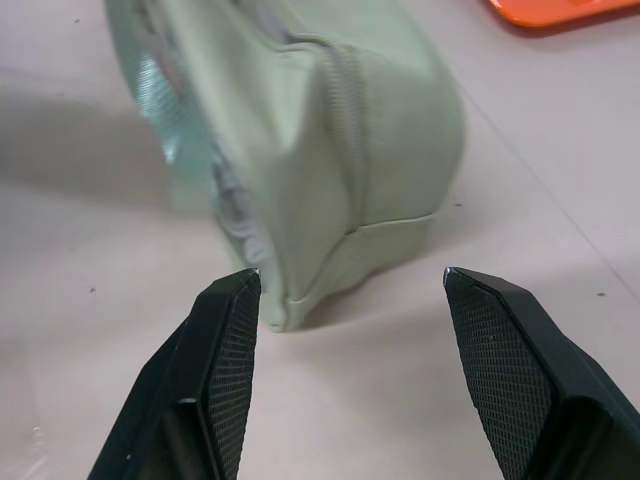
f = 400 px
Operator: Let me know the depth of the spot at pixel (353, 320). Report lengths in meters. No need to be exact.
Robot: 0.23
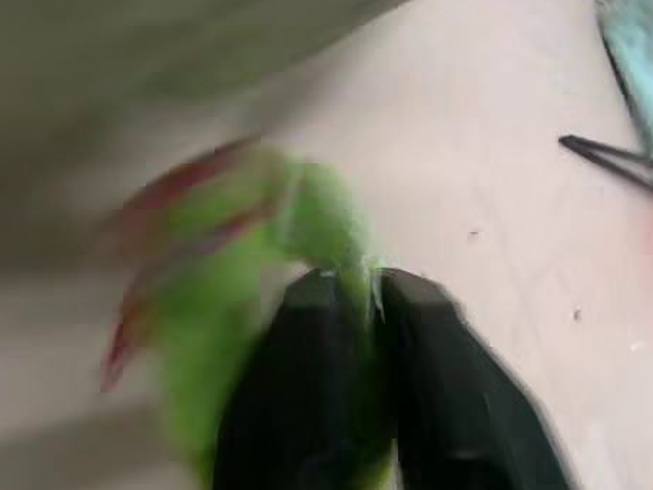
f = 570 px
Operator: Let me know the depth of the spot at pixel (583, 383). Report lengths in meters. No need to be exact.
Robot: 0.27
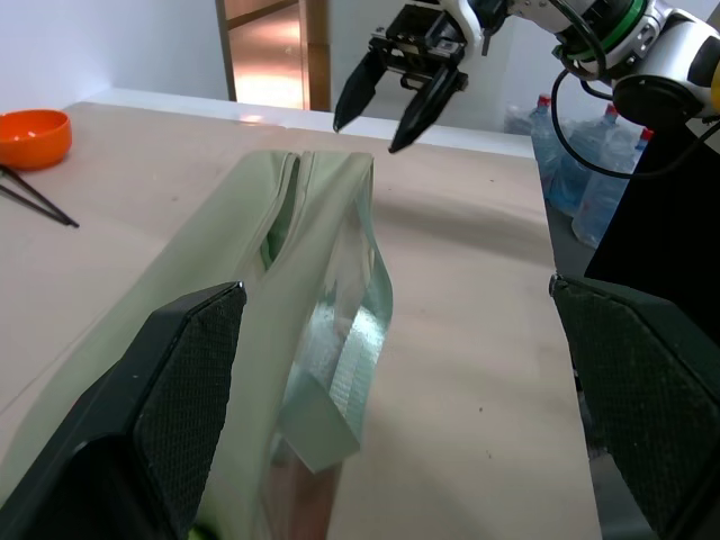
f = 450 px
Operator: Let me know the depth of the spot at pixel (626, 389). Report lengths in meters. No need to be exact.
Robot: 0.07
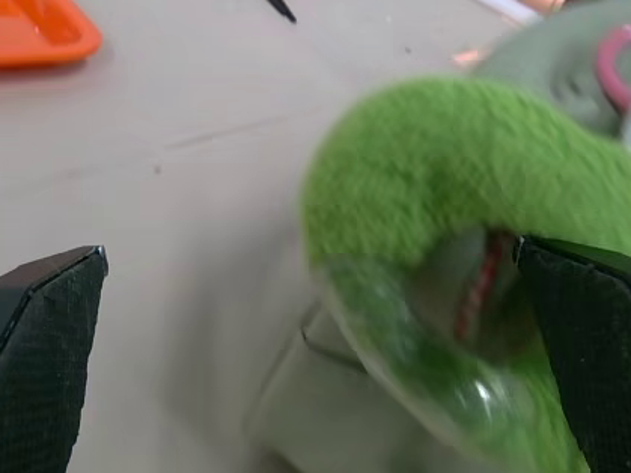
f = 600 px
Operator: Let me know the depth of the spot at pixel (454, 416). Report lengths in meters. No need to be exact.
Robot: 0.10
